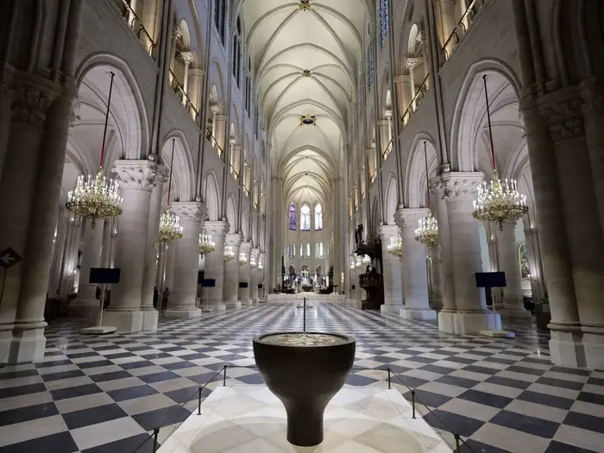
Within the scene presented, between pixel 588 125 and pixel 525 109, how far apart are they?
3.04 feet

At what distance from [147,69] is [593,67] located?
9708 millimetres

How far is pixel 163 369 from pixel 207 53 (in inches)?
522

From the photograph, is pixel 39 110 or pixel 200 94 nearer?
pixel 39 110

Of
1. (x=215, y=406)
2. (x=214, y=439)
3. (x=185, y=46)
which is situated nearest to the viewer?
(x=214, y=439)

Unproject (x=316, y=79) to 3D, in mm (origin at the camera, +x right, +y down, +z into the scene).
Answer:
(1242, -12795, 29453)

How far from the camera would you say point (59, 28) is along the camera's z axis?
223 inches

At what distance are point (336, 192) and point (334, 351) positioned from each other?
37424mm

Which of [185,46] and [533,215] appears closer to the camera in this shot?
[185,46]

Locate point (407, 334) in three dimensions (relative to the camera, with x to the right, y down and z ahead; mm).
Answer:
(2683, 2737, 8570)

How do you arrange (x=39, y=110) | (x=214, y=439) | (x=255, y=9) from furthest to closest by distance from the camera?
(x=255, y=9) → (x=39, y=110) → (x=214, y=439)

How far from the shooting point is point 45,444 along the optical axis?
2432 mm

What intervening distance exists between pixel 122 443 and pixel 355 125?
26.6m

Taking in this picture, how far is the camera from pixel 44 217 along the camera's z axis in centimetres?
532

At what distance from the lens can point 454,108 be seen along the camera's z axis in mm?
9023

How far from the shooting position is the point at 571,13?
5.41m

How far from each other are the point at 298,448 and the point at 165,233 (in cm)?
974

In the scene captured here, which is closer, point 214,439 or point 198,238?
point 214,439

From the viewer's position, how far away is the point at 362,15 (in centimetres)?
2148

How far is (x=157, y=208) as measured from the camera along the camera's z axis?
9.55 metres

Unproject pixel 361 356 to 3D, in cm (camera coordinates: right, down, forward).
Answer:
(100, 219, 569)

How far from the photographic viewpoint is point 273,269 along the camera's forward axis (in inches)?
1553

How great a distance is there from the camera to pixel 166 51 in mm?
10125
